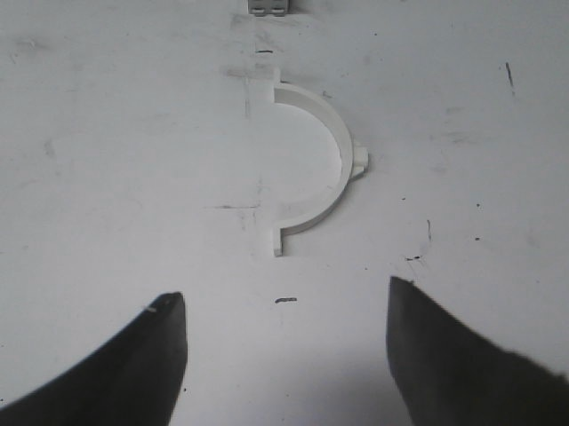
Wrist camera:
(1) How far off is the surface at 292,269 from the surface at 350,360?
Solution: 7.3 cm
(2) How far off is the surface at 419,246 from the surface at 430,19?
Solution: 21.4 cm
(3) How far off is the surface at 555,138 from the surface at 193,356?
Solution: 32.8 cm
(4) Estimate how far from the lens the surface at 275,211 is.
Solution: 33.5 cm
